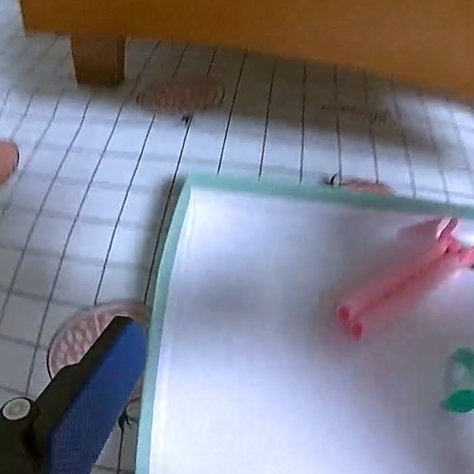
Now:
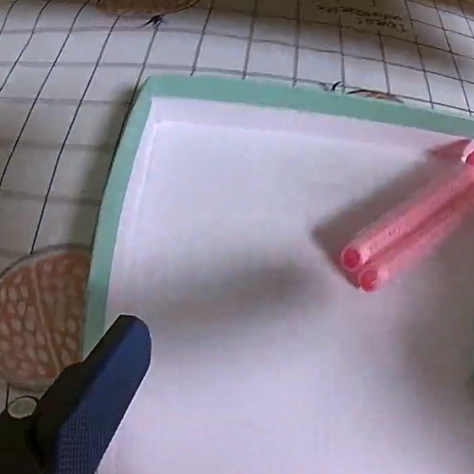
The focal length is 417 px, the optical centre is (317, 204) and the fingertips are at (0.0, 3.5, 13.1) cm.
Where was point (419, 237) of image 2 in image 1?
[398, 297]
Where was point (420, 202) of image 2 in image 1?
[399, 269]
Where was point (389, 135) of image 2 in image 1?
[373, 218]
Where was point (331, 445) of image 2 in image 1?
[332, 462]
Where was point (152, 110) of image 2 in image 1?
[191, 201]
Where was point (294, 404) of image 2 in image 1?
[300, 426]
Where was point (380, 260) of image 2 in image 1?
[366, 315]
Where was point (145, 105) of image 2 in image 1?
[186, 197]
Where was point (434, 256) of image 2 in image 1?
[411, 312]
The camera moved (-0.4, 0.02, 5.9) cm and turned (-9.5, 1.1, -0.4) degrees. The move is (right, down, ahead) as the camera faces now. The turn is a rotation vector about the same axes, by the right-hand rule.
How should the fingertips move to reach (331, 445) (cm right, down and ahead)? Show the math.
Same point in image 1: (332, 462)
Lens distortion: too large to triangulate
Depth ~ 14.6 cm
Right of the camera ~ 0.6 cm
Down from the camera ~ 9.6 cm
Offset = (right, down, depth) - fingertips = (0.6, 9.6, 14.6) - (0.0, 3.5, 13.1) = (0.6, 6.1, 1.5) cm
Between the fingers? no
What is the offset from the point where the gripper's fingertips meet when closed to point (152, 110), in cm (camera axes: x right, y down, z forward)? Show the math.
Same point in image 1: (191, 201)
Lens distortion: too large to triangulate
Depth ~ 18.5 cm
Right of the camera ~ -7.9 cm
Down from the camera ~ -4.5 cm
Offset = (right, down, depth) - fingertips = (-7.9, -4.5, 18.5) - (0.0, 3.5, 13.1) = (-7.9, -8.0, 5.4) cm
Between the fingers? no
